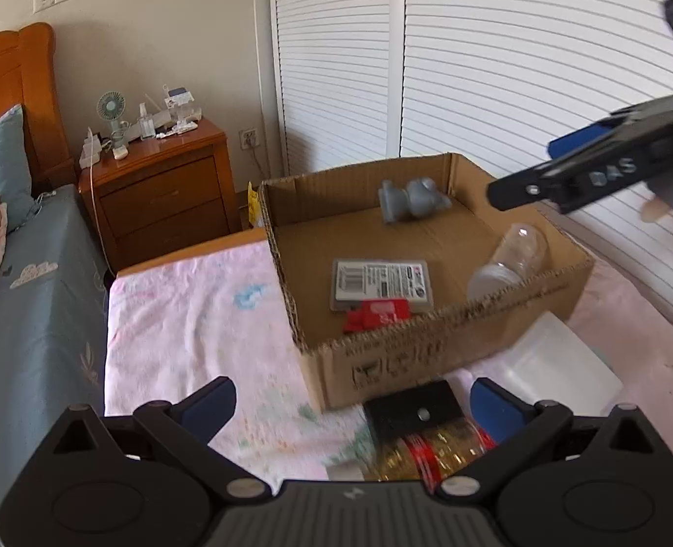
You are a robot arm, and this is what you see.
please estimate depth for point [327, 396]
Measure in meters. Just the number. 0.237
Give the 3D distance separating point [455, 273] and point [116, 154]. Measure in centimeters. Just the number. 105.1
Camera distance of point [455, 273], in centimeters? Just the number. 34.1
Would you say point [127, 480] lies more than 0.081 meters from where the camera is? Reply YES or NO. NO
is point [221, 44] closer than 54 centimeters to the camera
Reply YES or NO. NO
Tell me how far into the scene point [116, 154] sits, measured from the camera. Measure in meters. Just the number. 0.927
